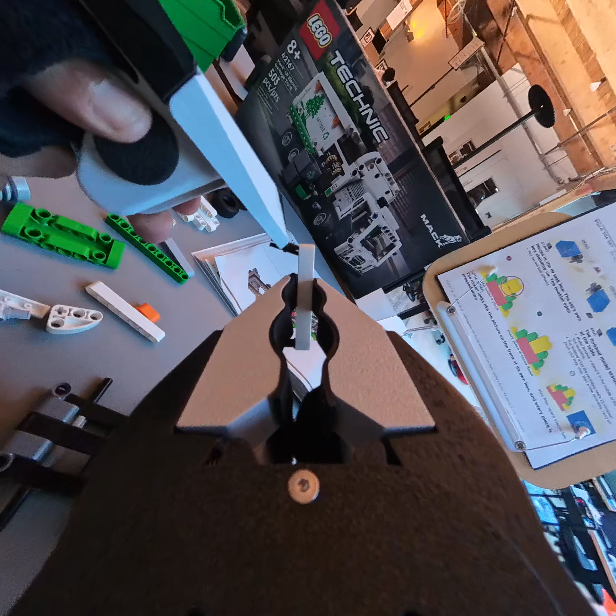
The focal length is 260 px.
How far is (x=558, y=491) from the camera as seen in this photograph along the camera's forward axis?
213.4 cm

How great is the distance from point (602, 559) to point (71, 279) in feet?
11.601

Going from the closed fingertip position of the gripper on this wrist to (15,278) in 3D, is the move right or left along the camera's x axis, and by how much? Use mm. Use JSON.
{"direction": "left", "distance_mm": 165}

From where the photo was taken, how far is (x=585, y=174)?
471.2cm

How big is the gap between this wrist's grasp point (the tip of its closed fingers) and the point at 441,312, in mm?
289

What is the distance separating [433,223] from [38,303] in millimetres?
412

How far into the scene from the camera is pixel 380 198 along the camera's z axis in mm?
374

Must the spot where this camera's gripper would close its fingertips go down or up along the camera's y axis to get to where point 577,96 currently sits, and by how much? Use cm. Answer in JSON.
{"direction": "up", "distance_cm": 328.0}

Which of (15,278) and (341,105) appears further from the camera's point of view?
(341,105)

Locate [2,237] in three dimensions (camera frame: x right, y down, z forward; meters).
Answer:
(-0.177, -0.041, 0.150)

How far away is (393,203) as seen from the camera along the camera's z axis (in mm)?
371

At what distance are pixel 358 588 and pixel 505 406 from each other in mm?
413

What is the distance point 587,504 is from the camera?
2.005 meters

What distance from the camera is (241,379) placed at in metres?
0.077

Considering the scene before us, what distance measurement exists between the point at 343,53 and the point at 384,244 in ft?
0.792

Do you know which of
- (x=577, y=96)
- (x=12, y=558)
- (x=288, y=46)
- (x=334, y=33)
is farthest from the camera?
(x=577, y=96)

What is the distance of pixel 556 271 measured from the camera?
1.187 ft

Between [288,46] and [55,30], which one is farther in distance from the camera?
[288,46]

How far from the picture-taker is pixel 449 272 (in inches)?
14.83

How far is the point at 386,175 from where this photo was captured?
0.358 m

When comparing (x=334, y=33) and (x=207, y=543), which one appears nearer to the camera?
(x=207, y=543)

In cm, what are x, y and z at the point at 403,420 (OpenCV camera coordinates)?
(2.4, 2.8, 6.5)

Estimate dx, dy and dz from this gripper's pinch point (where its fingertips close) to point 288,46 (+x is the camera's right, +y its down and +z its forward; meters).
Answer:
(-0.024, -0.321, 0.180)

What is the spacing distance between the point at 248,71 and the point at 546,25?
646.6 centimetres

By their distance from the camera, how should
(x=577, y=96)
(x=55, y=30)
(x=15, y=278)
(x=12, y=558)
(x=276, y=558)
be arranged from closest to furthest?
1. (x=276, y=558)
2. (x=55, y=30)
3. (x=12, y=558)
4. (x=15, y=278)
5. (x=577, y=96)

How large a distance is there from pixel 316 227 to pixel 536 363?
37.2 cm

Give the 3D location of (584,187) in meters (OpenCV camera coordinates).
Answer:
(4.854, -2.110, 4.539)
